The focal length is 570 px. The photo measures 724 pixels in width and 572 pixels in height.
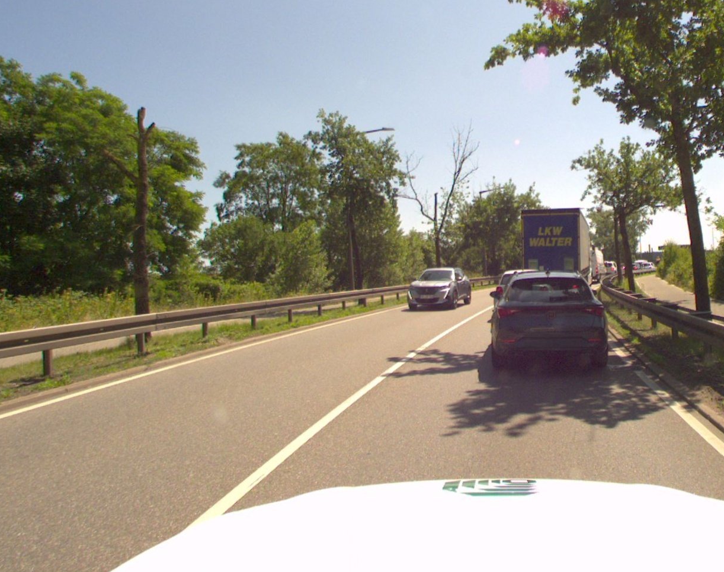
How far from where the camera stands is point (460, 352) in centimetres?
1018

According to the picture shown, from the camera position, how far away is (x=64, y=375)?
911cm

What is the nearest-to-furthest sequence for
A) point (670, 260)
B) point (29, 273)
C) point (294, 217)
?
point (29, 273)
point (670, 260)
point (294, 217)

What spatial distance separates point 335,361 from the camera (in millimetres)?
9793

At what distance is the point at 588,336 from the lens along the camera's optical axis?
734 cm

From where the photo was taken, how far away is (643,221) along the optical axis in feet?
97.4

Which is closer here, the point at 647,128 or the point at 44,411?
the point at 44,411

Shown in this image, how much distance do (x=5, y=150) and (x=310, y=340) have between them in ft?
71.6

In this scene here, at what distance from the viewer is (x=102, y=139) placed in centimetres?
2761

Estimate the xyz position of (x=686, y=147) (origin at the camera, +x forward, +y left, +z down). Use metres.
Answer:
(10.30, -6.49, -2.72)

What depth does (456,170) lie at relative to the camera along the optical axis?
3448 cm

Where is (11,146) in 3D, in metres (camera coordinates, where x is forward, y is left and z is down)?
(28.07, 14.43, -5.97)

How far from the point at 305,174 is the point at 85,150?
790 inches

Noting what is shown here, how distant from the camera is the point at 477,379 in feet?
25.3

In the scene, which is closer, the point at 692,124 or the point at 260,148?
the point at 692,124

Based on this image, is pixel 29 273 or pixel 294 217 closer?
pixel 29 273

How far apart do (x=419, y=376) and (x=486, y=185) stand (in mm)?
40228

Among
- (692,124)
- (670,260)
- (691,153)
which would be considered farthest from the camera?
(670,260)

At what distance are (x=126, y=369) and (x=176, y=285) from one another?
20834 millimetres

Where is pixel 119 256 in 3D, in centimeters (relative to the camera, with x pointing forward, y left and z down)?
(2875, 1042, -141)

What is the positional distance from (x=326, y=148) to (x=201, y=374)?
53.2 ft

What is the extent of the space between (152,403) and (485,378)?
3999 mm

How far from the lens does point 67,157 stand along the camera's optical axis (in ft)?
92.5
